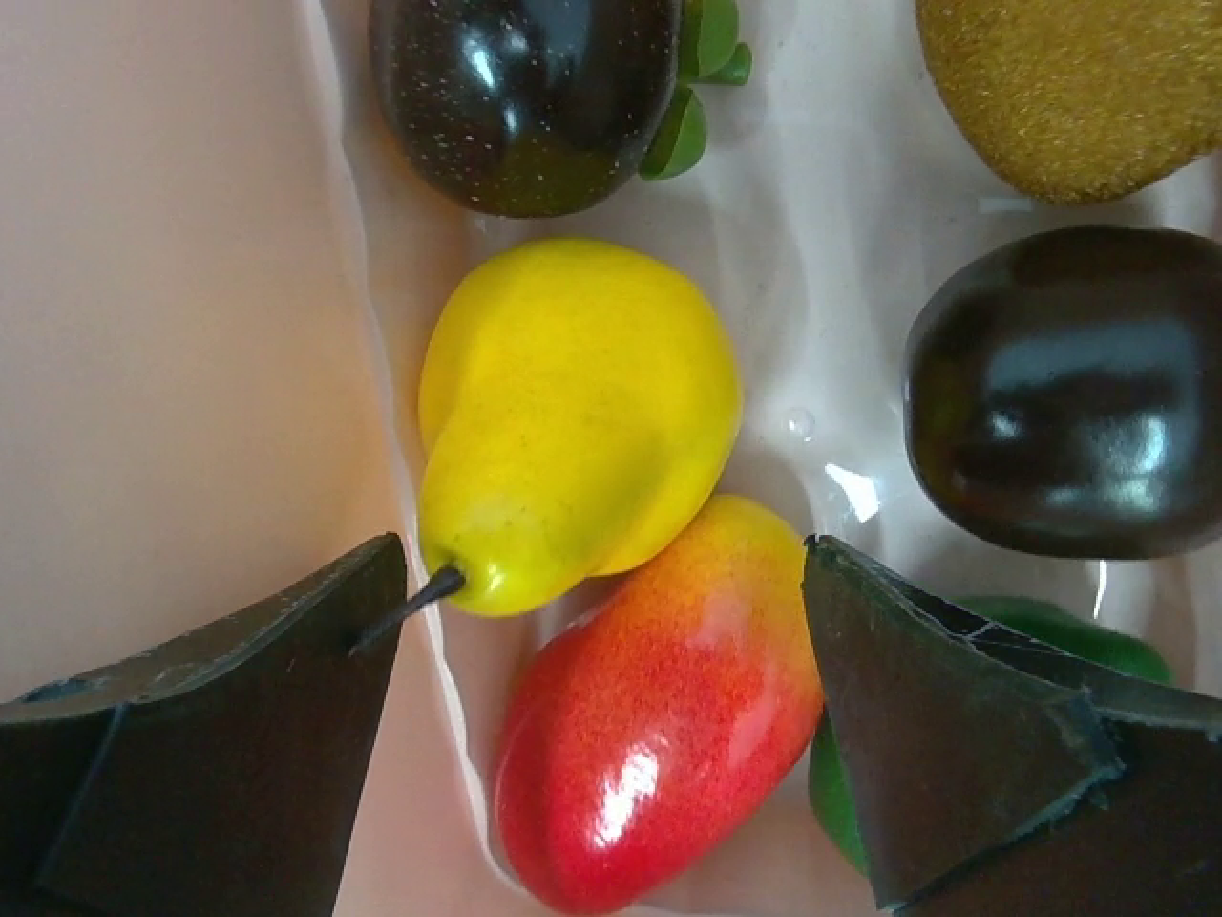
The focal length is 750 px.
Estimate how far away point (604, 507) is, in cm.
12.9
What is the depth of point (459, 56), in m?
0.12
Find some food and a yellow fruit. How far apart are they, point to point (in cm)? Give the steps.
Food: pixel (663, 715), depth: about 16.3 cm
Yellow fruit: pixel (583, 390), depth: about 13.2 cm
Gap in the image plane: about 7.0 cm
Depth gap = 16.3 - 13.2 = 3.1 cm
Straight-line distance = sqrt(gap in the image plane^2 + depth gap^2) = sqrt(7.0^2 + 3.1^2) = 7.7 cm
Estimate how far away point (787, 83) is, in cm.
16.7
